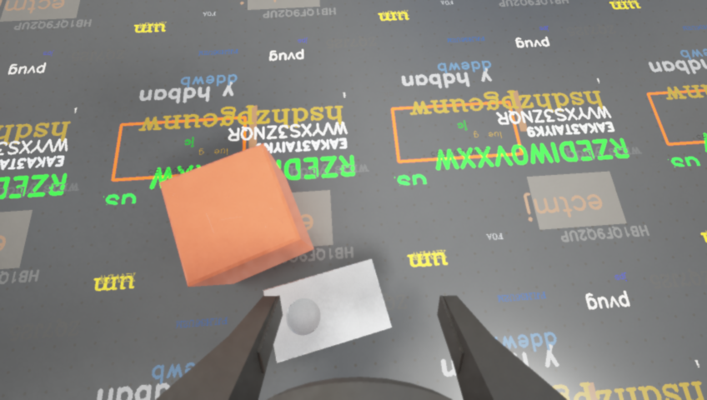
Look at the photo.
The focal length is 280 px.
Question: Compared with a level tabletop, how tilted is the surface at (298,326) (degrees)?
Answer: 1

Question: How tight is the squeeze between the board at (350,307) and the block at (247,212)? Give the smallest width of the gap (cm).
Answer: 1

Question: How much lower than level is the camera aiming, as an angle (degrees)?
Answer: 75

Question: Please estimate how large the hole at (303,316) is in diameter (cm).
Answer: 2

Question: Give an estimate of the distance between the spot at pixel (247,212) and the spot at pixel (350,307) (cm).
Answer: 8

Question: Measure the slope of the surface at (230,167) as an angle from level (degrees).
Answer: 0

